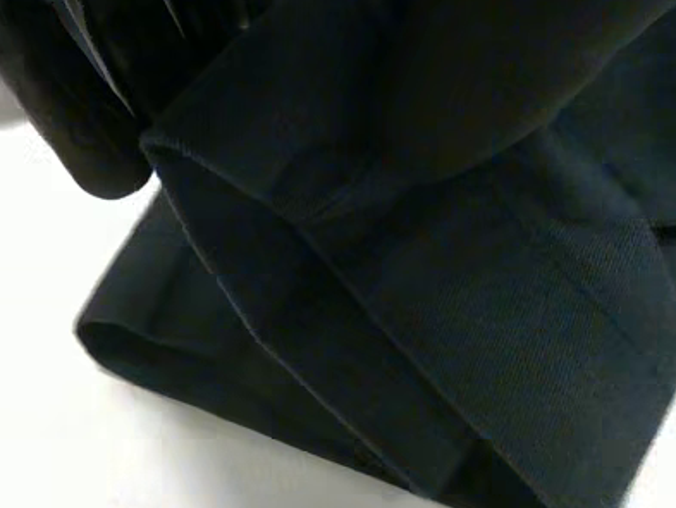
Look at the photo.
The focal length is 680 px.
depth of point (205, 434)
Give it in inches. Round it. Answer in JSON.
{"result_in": 8}
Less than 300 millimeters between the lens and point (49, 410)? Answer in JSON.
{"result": true}
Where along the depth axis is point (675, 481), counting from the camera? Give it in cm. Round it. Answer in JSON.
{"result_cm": 15}
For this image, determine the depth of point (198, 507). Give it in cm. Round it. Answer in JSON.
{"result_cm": 18}
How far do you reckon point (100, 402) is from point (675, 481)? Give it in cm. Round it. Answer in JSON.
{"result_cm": 16}
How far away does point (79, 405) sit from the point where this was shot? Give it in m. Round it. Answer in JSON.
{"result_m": 0.22}
